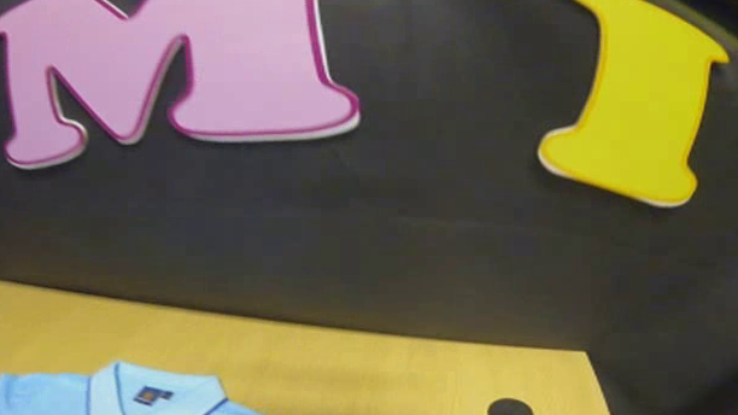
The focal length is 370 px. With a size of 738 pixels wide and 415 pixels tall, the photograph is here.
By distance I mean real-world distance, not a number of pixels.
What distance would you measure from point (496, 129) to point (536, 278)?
8.51 inches

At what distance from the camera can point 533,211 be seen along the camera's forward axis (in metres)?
0.335

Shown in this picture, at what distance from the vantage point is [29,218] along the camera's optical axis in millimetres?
347

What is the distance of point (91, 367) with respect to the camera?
0.328m

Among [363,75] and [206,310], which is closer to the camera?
[363,75]

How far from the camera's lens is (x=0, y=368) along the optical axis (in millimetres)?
265

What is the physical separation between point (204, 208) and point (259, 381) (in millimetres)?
236

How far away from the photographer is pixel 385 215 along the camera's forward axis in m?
0.354

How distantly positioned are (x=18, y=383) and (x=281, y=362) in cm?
39.8

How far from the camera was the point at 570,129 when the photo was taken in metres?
0.282

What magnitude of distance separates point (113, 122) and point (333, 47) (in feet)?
0.707

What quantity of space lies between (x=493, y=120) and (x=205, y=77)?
9.20 inches

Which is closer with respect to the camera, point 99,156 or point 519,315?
point 99,156

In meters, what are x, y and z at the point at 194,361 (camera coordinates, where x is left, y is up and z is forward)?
(0.217, -0.210, 0.379)

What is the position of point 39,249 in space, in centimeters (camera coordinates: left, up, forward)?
(49.7, -2.3, 38.5)

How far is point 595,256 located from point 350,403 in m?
0.352

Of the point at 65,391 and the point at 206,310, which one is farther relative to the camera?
the point at 206,310

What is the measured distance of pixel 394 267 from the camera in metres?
0.395

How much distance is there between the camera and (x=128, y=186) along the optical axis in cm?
33.0

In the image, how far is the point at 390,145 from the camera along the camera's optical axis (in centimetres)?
30.7

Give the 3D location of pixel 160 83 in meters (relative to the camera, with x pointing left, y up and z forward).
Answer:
(0.166, 0.141, 0.262)
